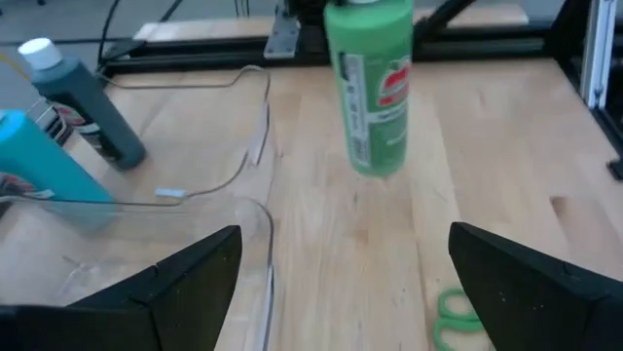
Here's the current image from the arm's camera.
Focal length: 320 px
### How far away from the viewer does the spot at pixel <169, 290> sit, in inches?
2.5in

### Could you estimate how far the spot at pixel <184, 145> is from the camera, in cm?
43.3cm

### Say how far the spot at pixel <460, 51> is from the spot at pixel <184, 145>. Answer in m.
0.436m

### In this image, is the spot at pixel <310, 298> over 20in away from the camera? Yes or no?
no

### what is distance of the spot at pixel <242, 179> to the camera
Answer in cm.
38.4cm

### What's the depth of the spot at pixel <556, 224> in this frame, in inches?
12.1in

